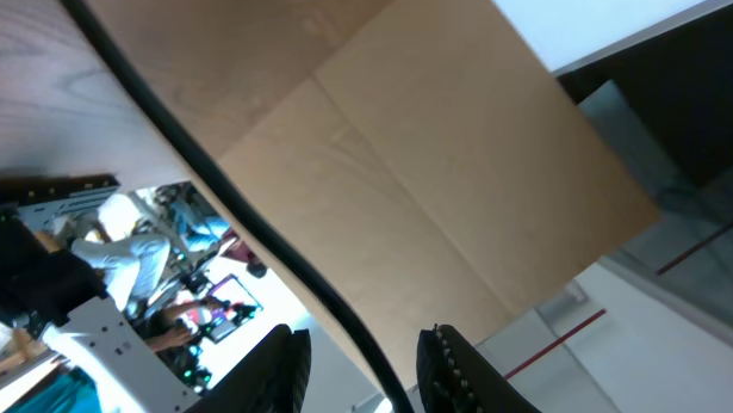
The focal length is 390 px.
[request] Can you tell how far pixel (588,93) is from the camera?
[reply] 88 cm
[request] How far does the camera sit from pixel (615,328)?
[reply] 288 cm
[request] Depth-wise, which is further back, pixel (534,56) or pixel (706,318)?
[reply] Pixel (706,318)
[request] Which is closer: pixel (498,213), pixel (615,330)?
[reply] Pixel (498,213)
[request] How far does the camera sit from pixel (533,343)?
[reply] 326 cm
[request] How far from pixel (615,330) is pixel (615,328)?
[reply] 1 cm
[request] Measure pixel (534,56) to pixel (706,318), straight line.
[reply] 107 cm
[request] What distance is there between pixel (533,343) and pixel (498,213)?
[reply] 282 cm
